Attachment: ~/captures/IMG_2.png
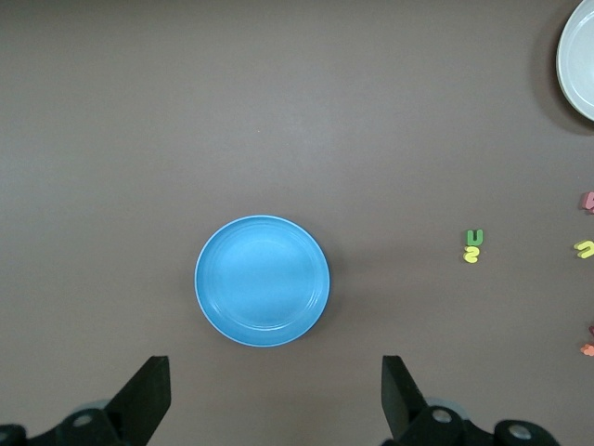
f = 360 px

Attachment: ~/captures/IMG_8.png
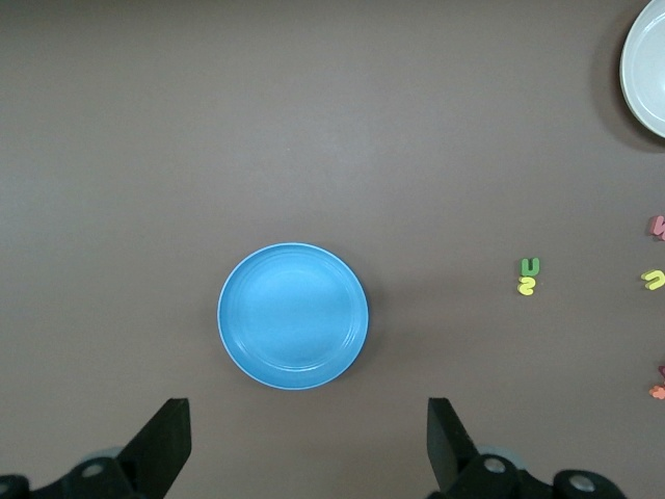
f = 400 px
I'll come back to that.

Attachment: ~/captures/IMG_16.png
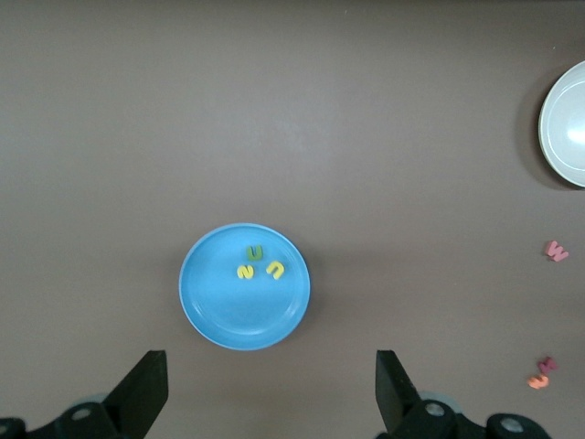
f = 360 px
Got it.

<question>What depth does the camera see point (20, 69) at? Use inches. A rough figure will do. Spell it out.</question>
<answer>Twenty inches.</answer>
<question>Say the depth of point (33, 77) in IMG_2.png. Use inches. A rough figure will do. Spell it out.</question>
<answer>Twenty-one inches.</answer>
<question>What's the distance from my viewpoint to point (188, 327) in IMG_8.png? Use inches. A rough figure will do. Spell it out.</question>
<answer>Twenty-two inches.</answer>
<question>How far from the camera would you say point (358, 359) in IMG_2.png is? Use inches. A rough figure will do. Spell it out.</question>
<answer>Twenty-two inches.</answer>
